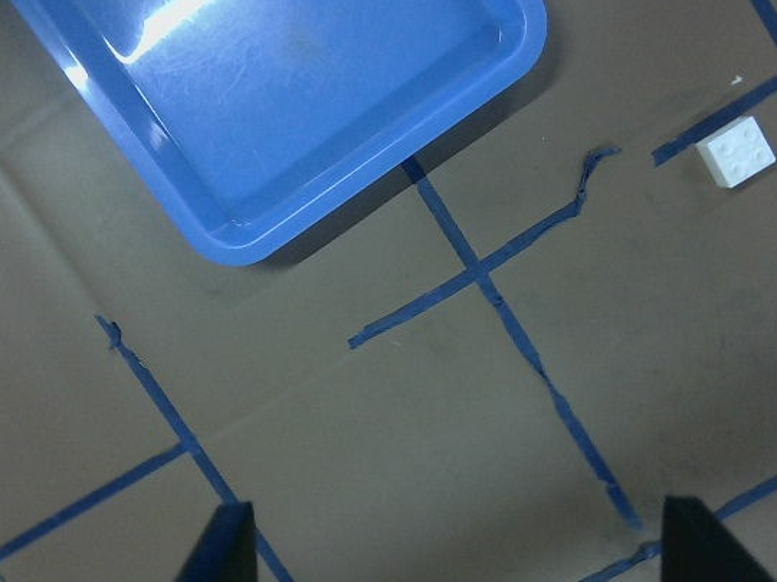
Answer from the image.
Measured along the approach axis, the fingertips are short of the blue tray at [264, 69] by 0.294 m.
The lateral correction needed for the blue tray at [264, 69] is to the left.
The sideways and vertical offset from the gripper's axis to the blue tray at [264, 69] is 0.106 m to the left and 0.167 m up.
